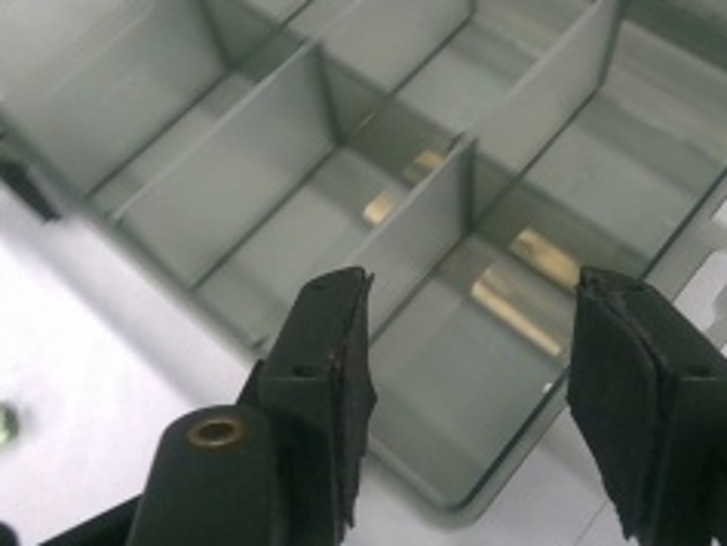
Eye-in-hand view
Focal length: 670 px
Checking the spot at (544, 102) against the spot at (418, 69), the one with less depth is the spot at (544, 102).
Measured point to point, the spot at (78, 50) and the spot at (544, 102) are 11.8 cm apart.
The spot at (90, 47) and the spot at (139, 483) are 11.0 cm apart.
The spot at (78, 50) has a depth from the camera of 17.5 cm.
Looking through the camera, the spot at (90, 47) is about 17.7 cm away.
The spot at (397, 394) lies at a distance from the spot at (437, 271) of about 3.5 cm.
From where the picture was taken, the spot at (397, 394) is about 16.5 cm away.
The spot at (437, 271) lies at roughly 17.7 cm from the camera.
